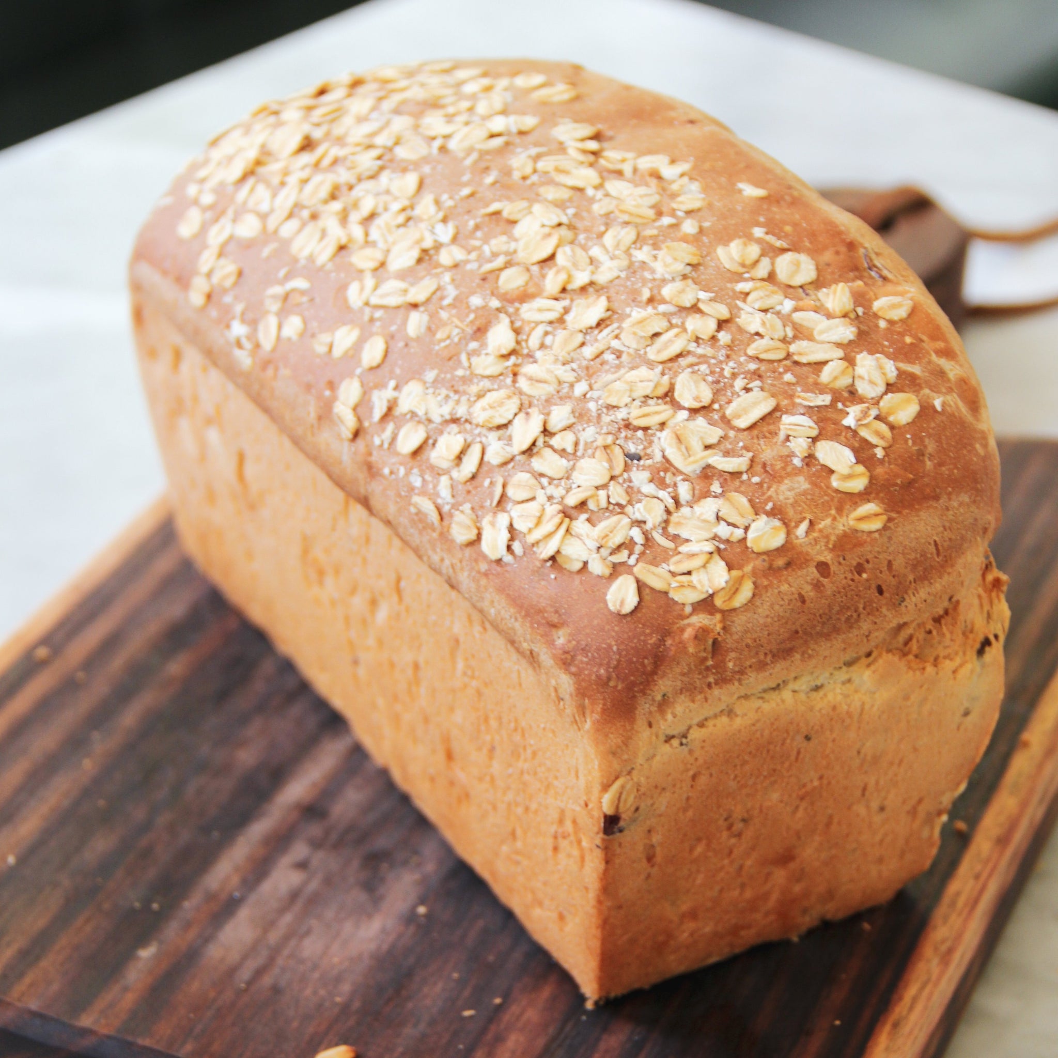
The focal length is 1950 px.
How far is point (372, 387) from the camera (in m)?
0.424
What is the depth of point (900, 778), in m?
0.421
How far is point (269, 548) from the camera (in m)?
0.502
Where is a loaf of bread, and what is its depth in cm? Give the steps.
Position in the image: (588, 492)
Edge pixels: (258, 111), (912, 873)
Apparent span = sqrt((912 - 258)^2 + (873 - 111)^2) = 1004 px
Physical span: about 21.5 cm
Distance from the camera = focal length * physical span / apparent span = 1950 * 21.5 / 1004 = 41.8 cm
